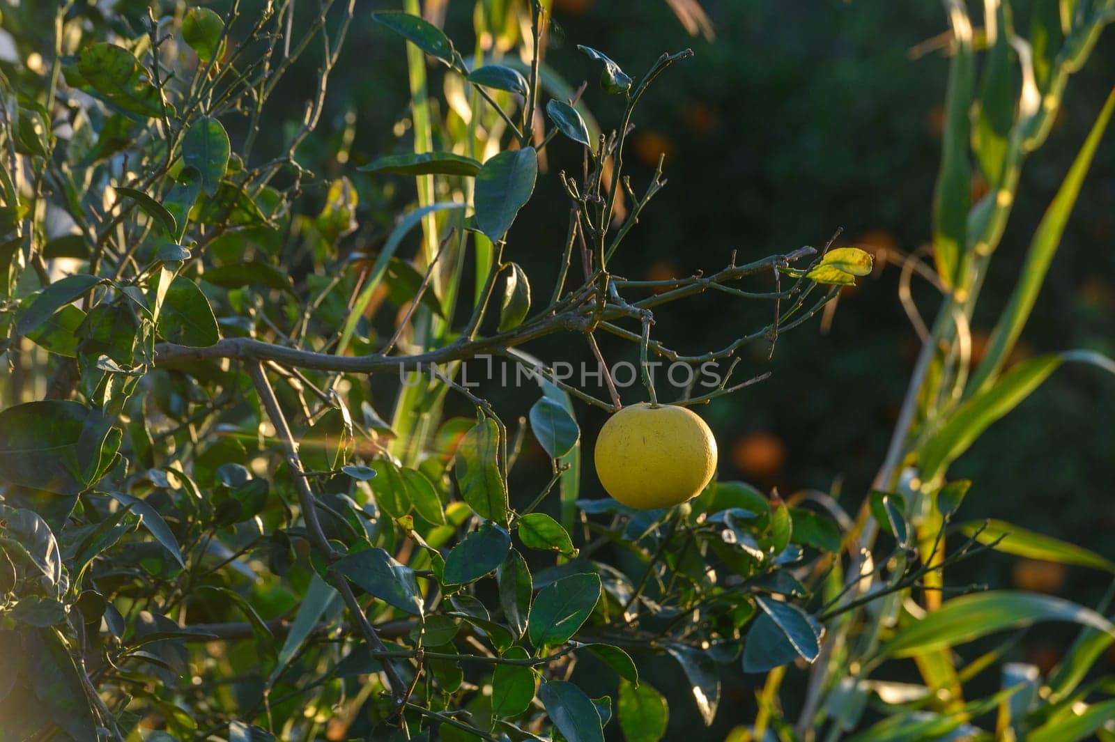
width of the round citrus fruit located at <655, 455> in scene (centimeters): 6.8
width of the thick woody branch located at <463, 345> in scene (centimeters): 1.0
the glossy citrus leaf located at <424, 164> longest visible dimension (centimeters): 7.5
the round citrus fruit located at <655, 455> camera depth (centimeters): 88.4
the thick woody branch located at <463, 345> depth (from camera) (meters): 0.893
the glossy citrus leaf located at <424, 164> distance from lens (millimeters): 965
